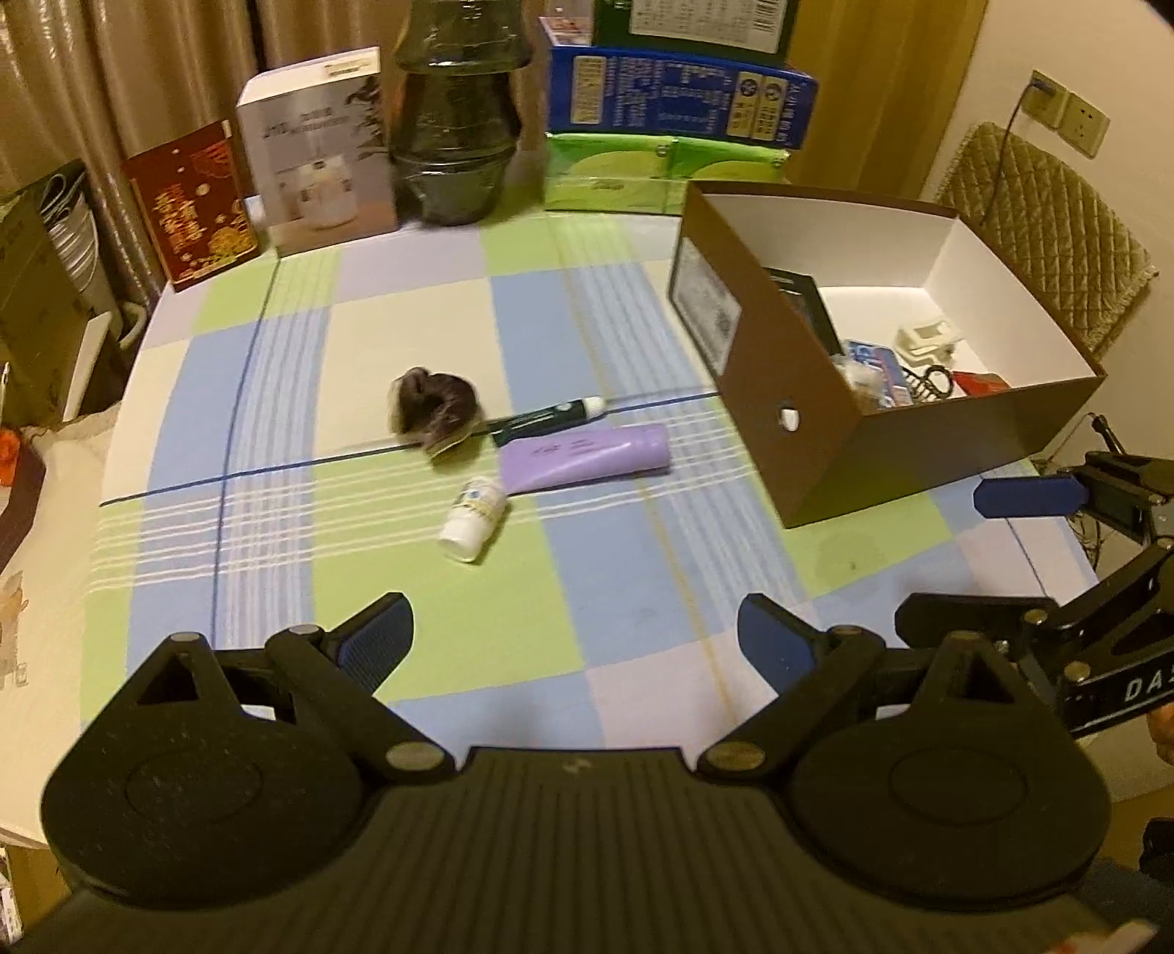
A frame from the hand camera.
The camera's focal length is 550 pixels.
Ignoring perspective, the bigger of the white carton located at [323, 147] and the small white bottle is the white carton.
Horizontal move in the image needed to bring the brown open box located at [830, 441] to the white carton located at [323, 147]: left.
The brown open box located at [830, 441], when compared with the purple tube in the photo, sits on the right.
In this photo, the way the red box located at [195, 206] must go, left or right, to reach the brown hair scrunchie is right.
